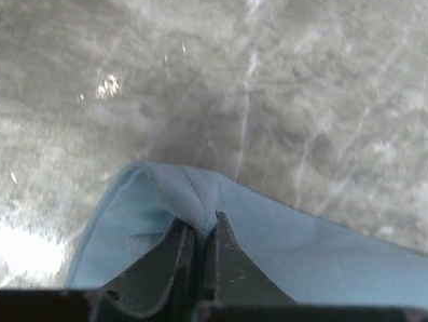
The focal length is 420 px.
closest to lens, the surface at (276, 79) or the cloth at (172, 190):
cloth at (172, 190)
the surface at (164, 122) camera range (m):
0.194
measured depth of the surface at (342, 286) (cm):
22.0
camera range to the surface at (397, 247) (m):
0.225
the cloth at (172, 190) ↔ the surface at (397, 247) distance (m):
0.140
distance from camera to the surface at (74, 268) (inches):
7.6
